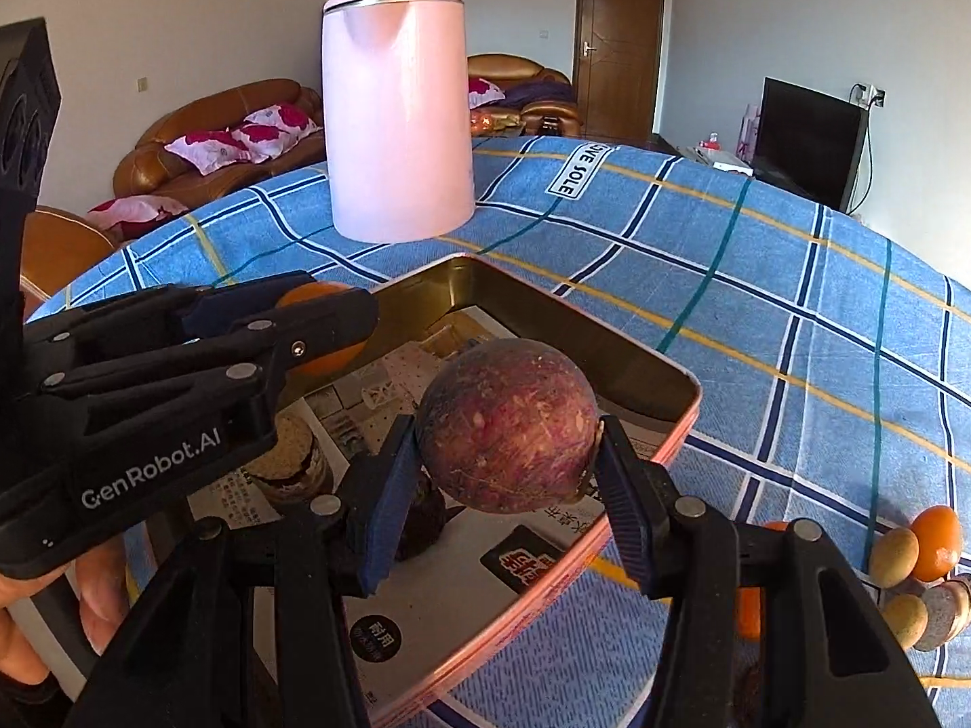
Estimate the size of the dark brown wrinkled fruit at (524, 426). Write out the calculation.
True size: about 4.6 cm
Edge pixels: (417, 426), (597, 426)
Size in the image = 597 - 417 = 180 px
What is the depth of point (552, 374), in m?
0.102
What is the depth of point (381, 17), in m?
0.233
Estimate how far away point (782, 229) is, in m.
0.296
